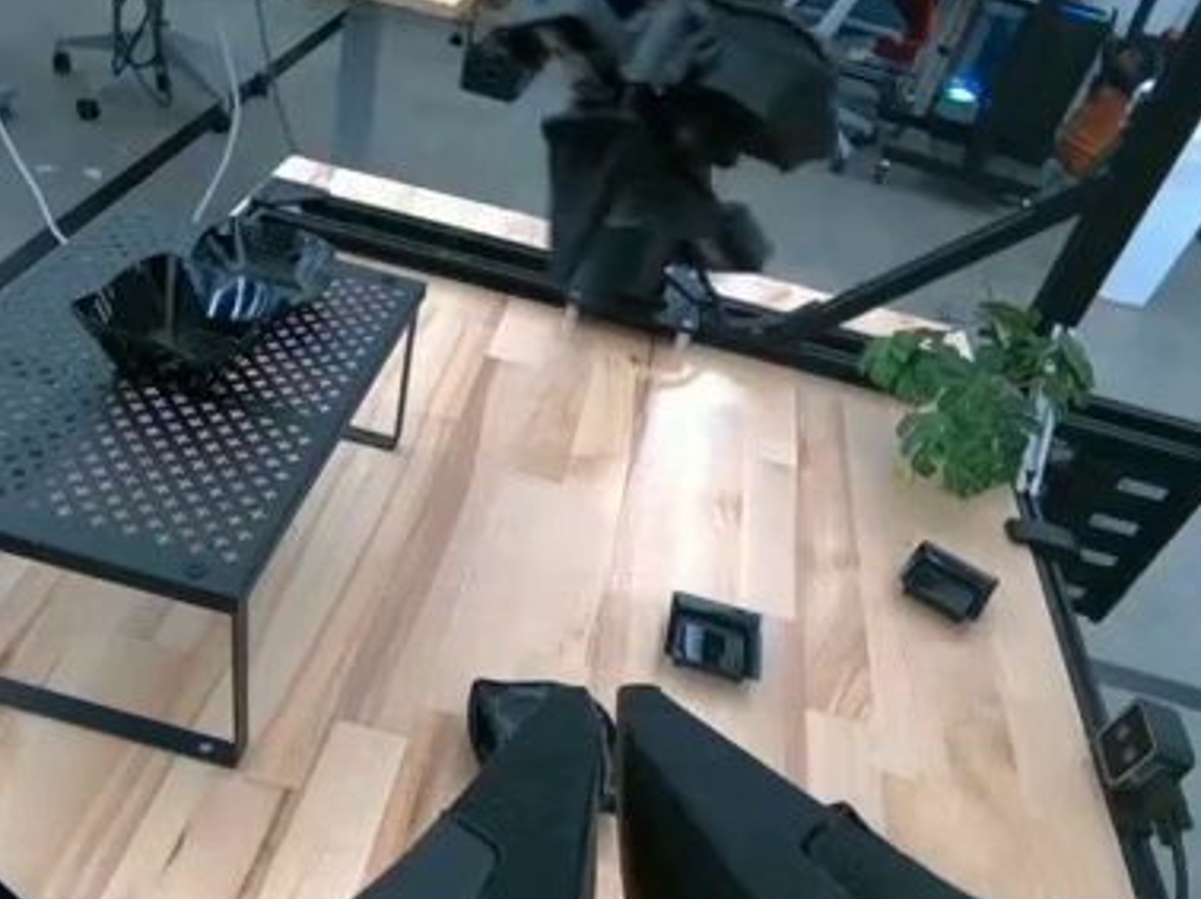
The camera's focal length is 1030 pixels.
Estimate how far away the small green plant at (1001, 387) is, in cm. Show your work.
Actual size ≈ 16.6 cm
Edge pixels: (900, 428), (1086, 354)
Apparent size = √((1086 − 900)² + (428 − 354)²) = 200 px
Distance = focal length × actual size / apparent size = 1030 × 16.6 / 200 = 85.5 cm
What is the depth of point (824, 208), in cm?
343.7
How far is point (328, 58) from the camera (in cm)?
343.6
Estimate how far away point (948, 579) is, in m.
0.75
